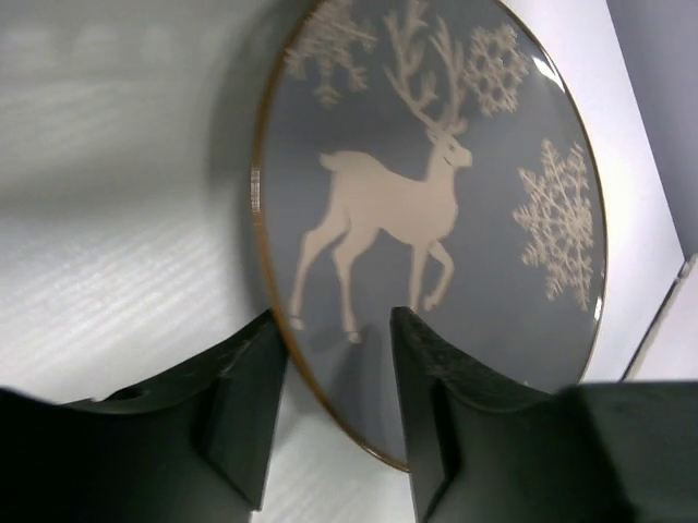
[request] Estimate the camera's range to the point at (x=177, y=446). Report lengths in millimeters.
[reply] The camera is 64 millimeters from the point at (x=177, y=446).
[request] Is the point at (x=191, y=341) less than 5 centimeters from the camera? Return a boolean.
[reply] False
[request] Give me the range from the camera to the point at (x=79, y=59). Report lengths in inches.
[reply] 4.5 inches from the camera.
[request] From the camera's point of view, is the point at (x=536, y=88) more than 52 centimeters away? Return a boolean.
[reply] False
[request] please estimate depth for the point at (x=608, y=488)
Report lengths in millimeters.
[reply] Roughly 30 millimeters.
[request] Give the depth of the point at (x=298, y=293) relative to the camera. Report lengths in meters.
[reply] That's 0.141 meters.
